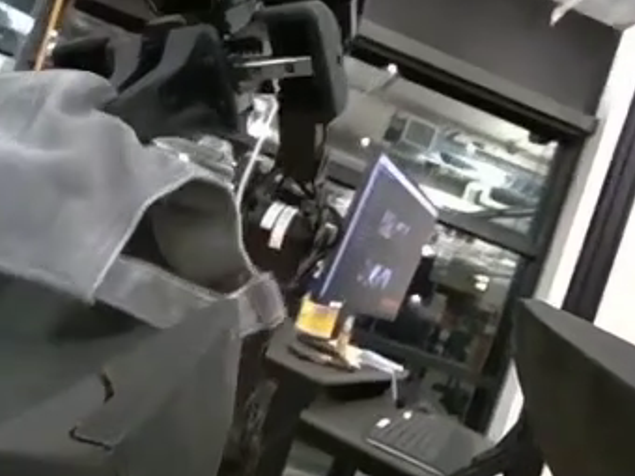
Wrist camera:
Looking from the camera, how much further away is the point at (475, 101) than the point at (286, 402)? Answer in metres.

2.37 metres.

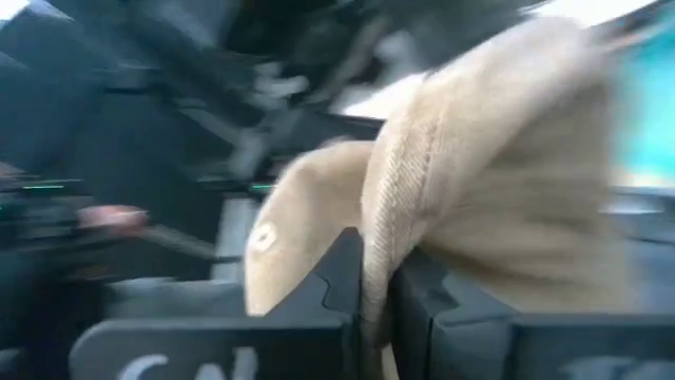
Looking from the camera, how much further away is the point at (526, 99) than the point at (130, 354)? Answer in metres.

0.05 metres.

